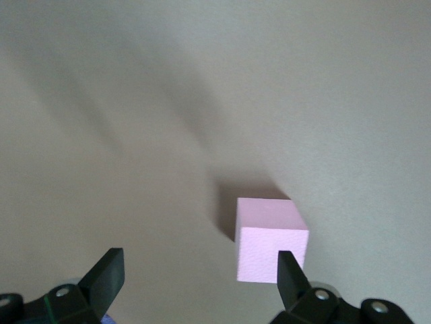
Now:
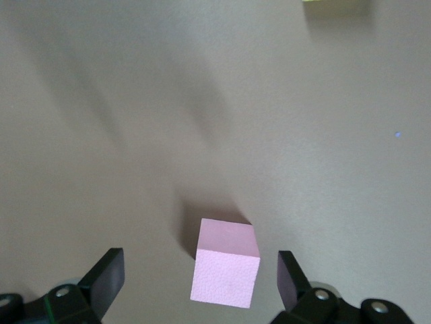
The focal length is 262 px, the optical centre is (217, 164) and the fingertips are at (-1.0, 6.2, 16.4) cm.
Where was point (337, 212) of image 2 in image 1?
[381, 177]
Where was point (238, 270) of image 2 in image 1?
[286, 245]
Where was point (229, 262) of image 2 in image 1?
[275, 238]
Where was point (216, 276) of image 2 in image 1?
[263, 254]
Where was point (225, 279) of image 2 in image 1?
[272, 256]
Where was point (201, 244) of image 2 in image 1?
[243, 223]
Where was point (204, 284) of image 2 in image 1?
[251, 263]
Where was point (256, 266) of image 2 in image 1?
[305, 239]
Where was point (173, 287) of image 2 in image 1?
[216, 270]
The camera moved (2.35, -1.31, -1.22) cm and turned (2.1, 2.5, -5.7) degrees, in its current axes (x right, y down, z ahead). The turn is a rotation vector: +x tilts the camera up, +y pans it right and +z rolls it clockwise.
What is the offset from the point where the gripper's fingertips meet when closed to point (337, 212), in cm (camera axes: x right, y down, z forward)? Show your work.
Same point in image 1: (381, 177)
Lens distortion: small
Without the rotation = (381, 177) rotated by (-2.1, -2.5, 5.7) degrees = (364, 202)
Parallax in x = 364 - 337 = 27 px
Pixels from centre = 364 - 217 = 147 px
Depth = (focal length · move right - pixels from centre · move ahead) / parallax = (262 · 2.35 - 147 · (-1.22)) / 27 = (615.7 - (-179.34)) / 27 = 795.04 / 27 = 29.4 cm
Right of the camera = (x - centre x) · depth / focal length = (337 - 217) · 29.4 / 262 = 13.5 cm
Down from the camera = (y - centre y) · depth / focal length = (212 - 164) · 29.4 / 262 = 5.4 cm
From the fingertips = (right, down, depth) - fingertips = (13.5, 5.4, 29.4) - (-1.0, 6.2, 16.4) = (14.5, -0.8, 13.0) cm
Would the fingertips close on that exact spot? no
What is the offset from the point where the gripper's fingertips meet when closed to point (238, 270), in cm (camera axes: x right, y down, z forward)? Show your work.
Same point in image 1: (286, 245)
Lens distortion: small
Without the rotation = (286, 245) rotated by (-2.1, -2.5, 5.7) degrees = (266, 261)
Parallax in x = 266 - 238 = 28 px
Pixels from centre = 266 - 217 = 49 px
Depth = (focal length · move right - pixels from centre · move ahead) / parallax = (262 · 2.35 - 49 · (-1.22)) / 28 = (615.7 - (-59.78)) / 28 = 675.48 / 28 = 24.1 cm
Right of the camera = (x - centre x) · depth / focal length = (238 - 217) · 24.1 / 262 = 1.9 cm
Down from the camera = (y - centre y) · depth / focal length = (270 - 164) · 24.1 / 262 = 9.8 cm
From the fingertips = (right, down, depth) - fingertips = (1.9, 9.8, 24.1) - (-1.0, 6.2, 16.4) = (2.9, 3.6, 7.7) cm
Would the fingertips close on that exact spot? no
